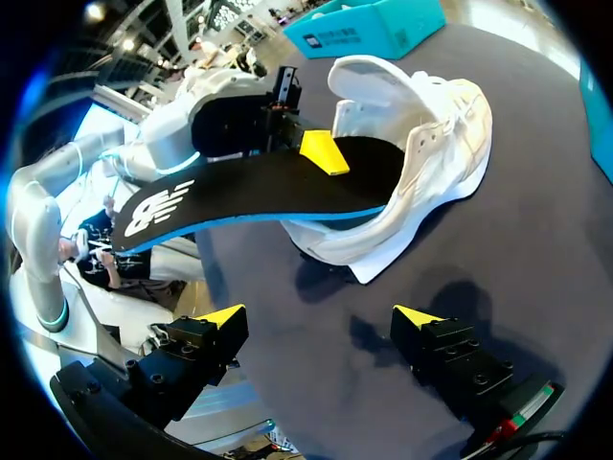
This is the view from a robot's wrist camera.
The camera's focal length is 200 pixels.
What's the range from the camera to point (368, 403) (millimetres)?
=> 167 mm
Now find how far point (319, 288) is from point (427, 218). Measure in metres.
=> 0.152 m
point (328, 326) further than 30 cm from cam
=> No
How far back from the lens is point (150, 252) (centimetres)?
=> 101.6 cm
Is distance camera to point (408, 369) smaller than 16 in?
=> Yes
